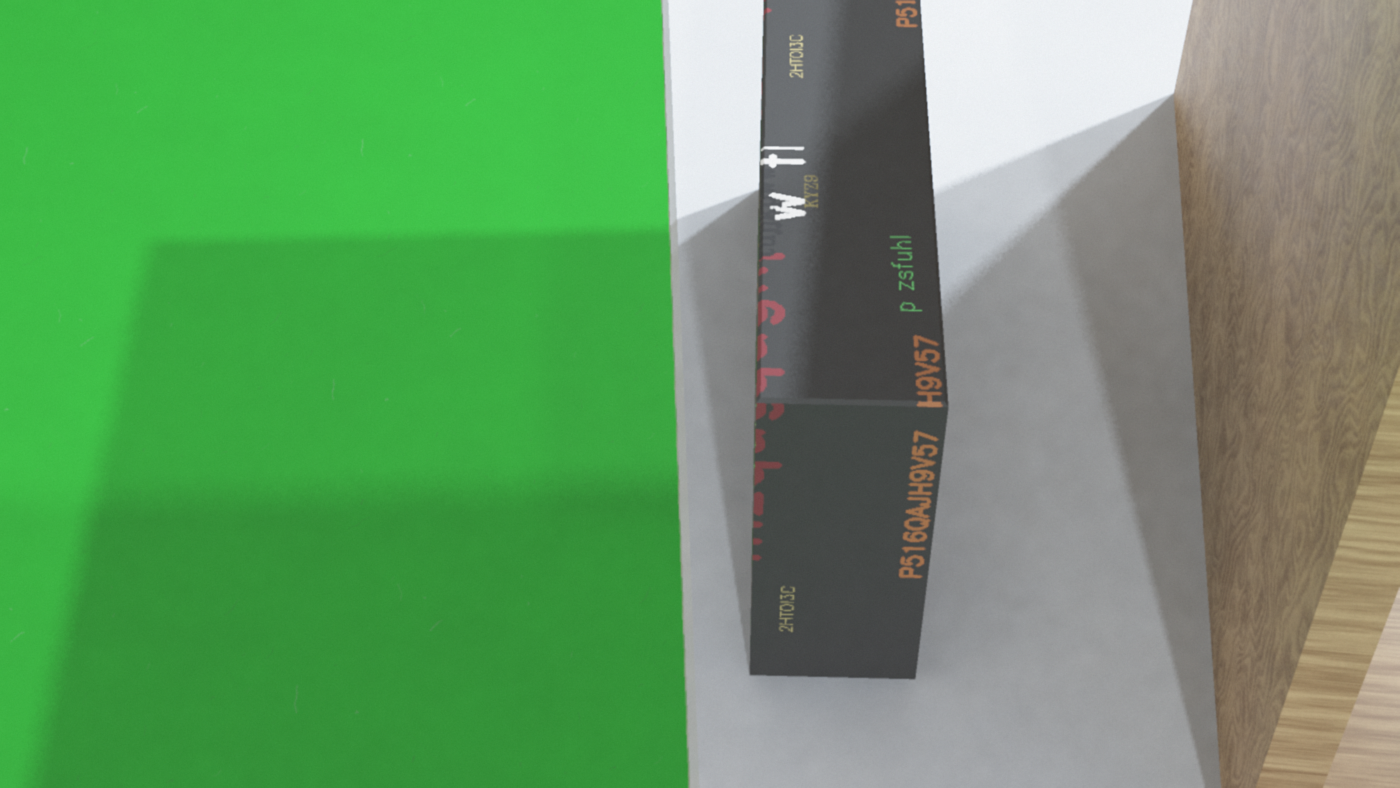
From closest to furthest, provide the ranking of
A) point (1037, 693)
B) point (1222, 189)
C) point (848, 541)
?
1. point (848, 541)
2. point (1037, 693)
3. point (1222, 189)

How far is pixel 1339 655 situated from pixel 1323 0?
0.130m

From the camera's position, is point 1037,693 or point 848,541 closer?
point 848,541

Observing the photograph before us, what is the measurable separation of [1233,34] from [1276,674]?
0.186 metres

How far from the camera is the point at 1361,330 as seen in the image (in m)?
0.364

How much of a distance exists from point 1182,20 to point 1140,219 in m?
0.096

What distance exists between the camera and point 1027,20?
2.146ft

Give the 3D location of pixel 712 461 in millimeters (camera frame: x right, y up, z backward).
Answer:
(3, -17, -528)

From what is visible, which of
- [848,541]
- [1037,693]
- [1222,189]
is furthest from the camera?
[1222,189]

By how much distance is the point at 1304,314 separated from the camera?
1.354ft

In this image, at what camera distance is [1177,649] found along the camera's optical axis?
487mm

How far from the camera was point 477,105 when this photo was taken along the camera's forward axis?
1632 mm

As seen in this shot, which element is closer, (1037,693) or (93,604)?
(1037,693)

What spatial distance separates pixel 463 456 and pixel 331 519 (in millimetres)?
96

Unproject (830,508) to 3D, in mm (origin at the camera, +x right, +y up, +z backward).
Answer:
(27, -24, -438)

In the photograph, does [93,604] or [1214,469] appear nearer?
[1214,469]

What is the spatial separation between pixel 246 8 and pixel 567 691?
739mm

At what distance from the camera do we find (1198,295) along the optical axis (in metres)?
0.549

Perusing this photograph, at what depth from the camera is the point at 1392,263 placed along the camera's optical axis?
346mm

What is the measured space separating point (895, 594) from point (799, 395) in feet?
0.212

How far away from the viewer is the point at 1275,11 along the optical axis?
18.53 inches

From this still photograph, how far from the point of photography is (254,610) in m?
1.293

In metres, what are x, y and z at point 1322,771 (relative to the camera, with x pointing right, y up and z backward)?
(0.123, -0.075, -0.417)
